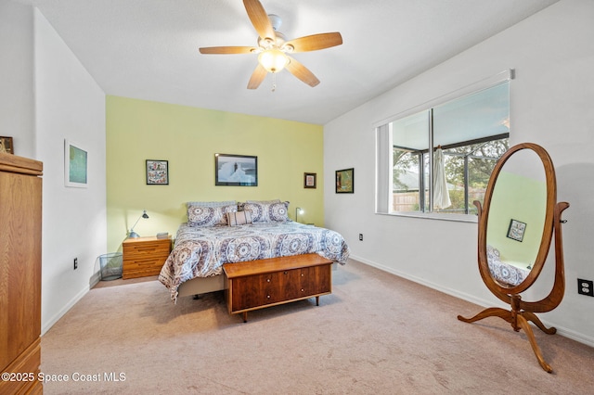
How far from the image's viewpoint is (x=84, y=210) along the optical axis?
284 cm

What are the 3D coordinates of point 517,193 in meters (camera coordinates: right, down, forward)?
(1.81, -0.03, 2.00)

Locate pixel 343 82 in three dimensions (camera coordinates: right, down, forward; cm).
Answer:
(62, -153, 322)

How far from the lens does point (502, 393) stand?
4.54ft

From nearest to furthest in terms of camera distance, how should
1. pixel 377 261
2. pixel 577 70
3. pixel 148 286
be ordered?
1. pixel 577 70
2. pixel 148 286
3. pixel 377 261

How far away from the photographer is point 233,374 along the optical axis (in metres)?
1.54

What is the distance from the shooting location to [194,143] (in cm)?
410

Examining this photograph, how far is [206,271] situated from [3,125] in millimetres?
1966

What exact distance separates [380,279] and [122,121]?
14.4 feet

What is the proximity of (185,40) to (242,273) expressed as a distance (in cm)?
230

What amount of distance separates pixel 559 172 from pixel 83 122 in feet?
15.5

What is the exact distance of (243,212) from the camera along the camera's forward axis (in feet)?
12.3

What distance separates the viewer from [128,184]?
12.2 feet

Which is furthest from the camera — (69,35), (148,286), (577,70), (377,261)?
(377,261)

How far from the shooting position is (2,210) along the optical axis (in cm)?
54

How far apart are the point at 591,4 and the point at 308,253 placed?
121 inches

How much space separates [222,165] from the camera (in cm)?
428

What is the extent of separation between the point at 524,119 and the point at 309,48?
200cm

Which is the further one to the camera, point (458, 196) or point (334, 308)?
point (458, 196)

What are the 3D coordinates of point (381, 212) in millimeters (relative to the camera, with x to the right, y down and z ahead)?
(1287, 232, 3676)

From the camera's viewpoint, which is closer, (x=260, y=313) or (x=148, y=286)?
(x=260, y=313)

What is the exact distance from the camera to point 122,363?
1642mm
